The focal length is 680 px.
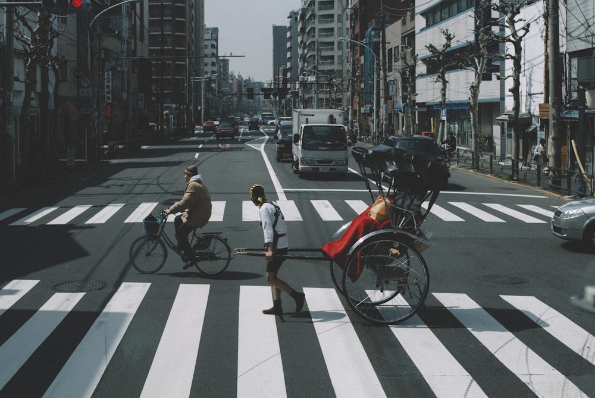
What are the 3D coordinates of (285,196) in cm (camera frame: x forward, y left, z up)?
(2341, 42, 10)

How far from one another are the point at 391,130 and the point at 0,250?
142 feet

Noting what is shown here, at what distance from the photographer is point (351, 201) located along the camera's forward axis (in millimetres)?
22047

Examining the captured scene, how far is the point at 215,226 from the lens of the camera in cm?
1700

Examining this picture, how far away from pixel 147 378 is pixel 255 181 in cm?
2160

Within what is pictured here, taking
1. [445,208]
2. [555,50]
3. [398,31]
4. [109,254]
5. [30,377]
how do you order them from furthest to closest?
1. [398,31]
2. [555,50]
3. [445,208]
4. [109,254]
5. [30,377]

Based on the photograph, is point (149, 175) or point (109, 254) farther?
point (149, 175)

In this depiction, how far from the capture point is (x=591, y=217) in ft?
46.0

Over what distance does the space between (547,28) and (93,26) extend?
2441 cm

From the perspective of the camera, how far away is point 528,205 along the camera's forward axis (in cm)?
2177

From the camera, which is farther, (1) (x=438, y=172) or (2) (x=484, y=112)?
(2) (x=484, y=112)

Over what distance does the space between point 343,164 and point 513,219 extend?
471 inches

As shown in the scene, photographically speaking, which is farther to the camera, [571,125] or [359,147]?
[571,125]

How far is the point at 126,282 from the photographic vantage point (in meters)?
11.3

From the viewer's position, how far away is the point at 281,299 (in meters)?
9.87

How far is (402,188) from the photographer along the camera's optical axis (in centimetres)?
948

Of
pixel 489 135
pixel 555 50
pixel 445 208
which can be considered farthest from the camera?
pixel 489 135

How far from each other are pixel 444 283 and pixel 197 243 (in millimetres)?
4277

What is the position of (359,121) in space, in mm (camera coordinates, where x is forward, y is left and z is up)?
(77500, -7100, 8900)

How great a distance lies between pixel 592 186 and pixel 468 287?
13320 millimetres

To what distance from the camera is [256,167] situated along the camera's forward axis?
35.5m

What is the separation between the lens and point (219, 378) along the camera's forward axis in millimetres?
6863

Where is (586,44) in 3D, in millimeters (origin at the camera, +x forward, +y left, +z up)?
(30156, -12861, 6847)
